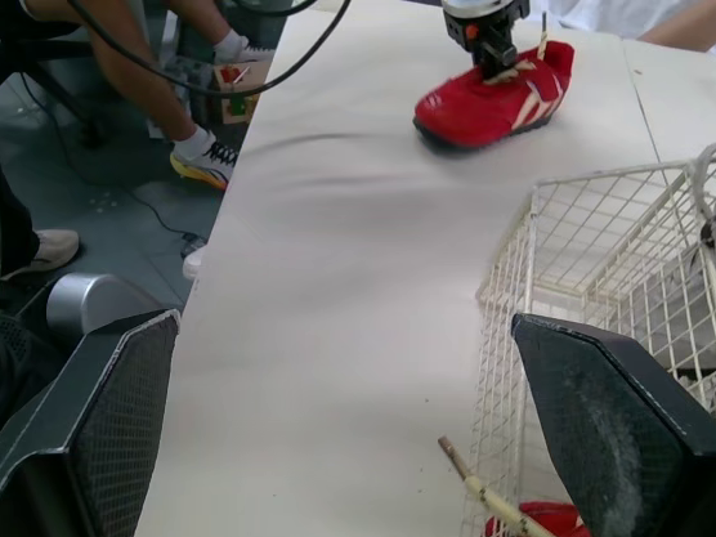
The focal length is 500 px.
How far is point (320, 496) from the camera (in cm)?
27.5
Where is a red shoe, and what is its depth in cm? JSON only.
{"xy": [470, 112], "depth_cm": 41.5}
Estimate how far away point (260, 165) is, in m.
0.42
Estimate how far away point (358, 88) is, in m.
0.48
